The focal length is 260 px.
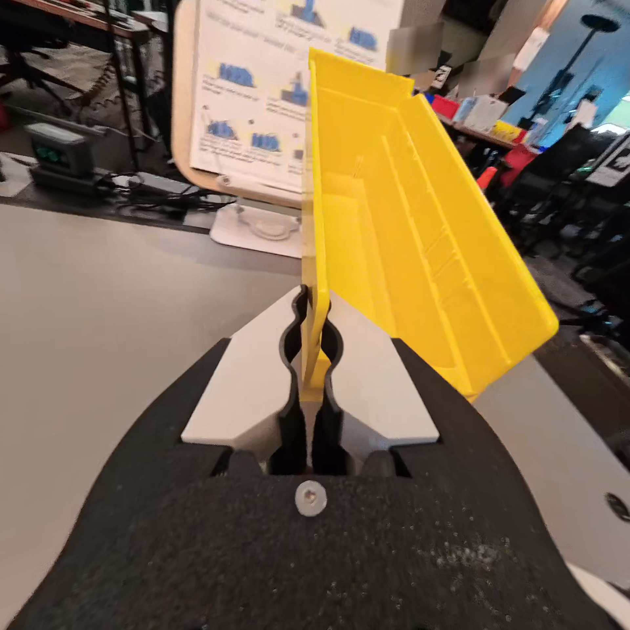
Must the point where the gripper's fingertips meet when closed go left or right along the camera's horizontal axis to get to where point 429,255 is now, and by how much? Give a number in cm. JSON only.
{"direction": "right", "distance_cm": 8.2}

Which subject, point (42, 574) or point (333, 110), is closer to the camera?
point (42, 574)

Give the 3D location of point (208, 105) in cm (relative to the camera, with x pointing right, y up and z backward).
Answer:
(-15.1, 29.7, -37.5)

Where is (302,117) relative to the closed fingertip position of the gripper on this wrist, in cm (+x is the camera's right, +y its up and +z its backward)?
(-2.0, 29.3, -26.0)

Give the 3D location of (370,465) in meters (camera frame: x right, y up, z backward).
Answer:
(0.012, -0.033, -0.058)

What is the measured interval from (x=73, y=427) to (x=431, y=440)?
0.331m

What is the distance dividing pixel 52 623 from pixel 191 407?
0.039m

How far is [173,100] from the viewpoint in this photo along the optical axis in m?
0.363

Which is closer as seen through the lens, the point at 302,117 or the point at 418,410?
the point at 418,410

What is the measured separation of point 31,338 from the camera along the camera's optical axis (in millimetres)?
297

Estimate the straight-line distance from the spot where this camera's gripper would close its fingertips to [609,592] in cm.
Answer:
27.1

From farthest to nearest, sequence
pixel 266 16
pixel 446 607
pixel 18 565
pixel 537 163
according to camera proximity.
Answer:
pixel 537 163, pixel 266 16, pixel 18 565, pixel 446 607

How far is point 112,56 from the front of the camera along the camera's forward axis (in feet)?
4.579

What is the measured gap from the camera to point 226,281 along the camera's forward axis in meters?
0.444

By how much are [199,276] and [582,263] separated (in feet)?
7.500

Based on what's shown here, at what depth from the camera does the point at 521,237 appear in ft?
10.293

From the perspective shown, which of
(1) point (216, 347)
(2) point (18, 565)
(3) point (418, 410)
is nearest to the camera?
(3) point (418, 410)

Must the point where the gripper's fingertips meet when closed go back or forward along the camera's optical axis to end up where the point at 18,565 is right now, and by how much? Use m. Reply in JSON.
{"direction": "forward", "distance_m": 0.038}

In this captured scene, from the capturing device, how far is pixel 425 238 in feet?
0.645

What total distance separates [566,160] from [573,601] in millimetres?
3108

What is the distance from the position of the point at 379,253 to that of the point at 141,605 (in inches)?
9.96

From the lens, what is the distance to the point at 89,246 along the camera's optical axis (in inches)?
16.18

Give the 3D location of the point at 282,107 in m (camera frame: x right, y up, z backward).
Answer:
(-0.049, 0.314, -0.400)

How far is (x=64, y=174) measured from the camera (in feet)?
1.537

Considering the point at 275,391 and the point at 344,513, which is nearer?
the point at 344,513

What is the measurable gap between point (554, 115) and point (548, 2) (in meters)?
1.591

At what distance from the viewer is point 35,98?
2.046 meters
